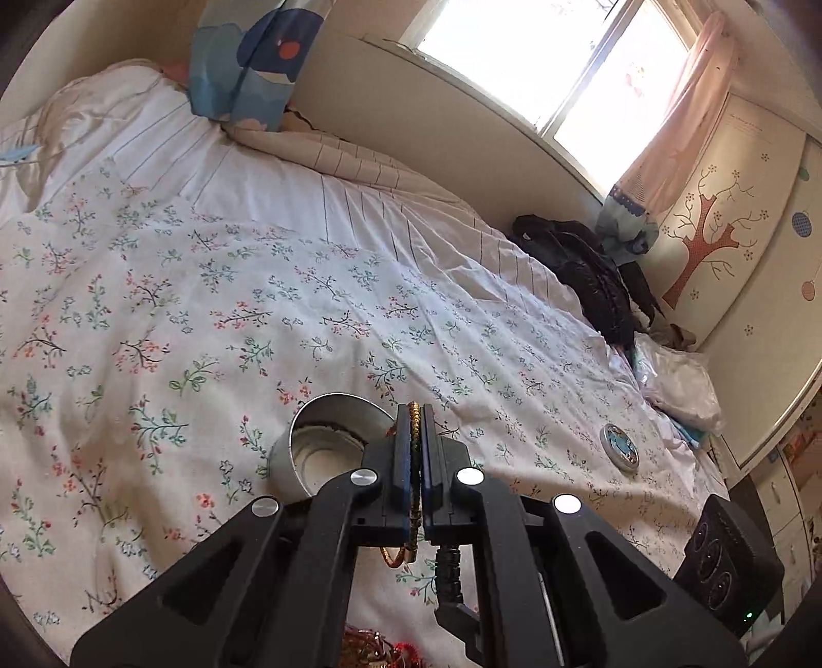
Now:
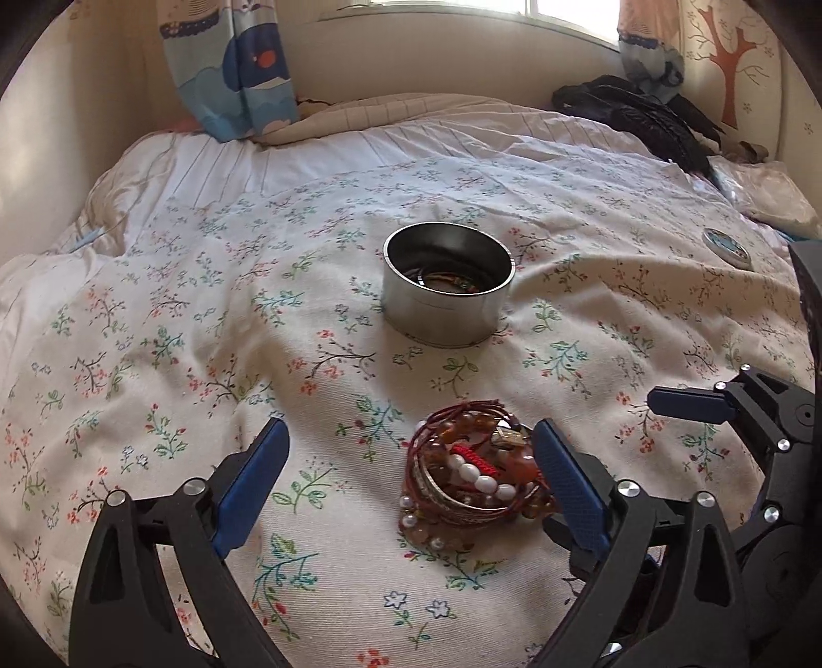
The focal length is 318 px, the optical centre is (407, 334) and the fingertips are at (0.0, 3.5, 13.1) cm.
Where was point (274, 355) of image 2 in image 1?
[148, 506]
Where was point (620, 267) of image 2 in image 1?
[516, 486]
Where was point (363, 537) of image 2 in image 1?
out of view
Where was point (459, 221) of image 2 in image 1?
[376, 378]
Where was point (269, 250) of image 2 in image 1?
[166, 321]
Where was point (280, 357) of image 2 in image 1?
[155, 514]
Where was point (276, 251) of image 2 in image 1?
[173, 326]
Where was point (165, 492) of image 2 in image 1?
out of view
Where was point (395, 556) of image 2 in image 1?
out of view
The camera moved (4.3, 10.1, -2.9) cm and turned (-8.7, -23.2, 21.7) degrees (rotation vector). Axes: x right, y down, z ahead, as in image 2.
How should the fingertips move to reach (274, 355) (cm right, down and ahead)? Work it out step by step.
Match in image 1: (148, 506)
Lens distortion: too large to triangulate
Depth by eye: about 20.1 cm
Right of the camera: about -9.0 cm
Down from the camera: about 1.4 cm
Offset = (right, down, depth) - fingertips = (-9.0, 1.4, 20.1) - (0.0, 3.5, 13.1) = (-9.0, -2.1, 7.0) cm
Between the fingers? no
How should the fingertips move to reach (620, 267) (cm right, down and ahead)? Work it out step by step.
Match in image 1: (516, 486)
Lens distortion: too large to triangulate
Depth by eye: about 23.7 cm
Right of the camera: about 19.4 cm
Down from the camera: about -6.1 cm
Offset = (right, down, depth) - fingertips = (19.4, -6.1, 23.7) - (0.0, 3.5, 13.1) = (19.4, -9.6, 10.6) cm
Between the fingers? no
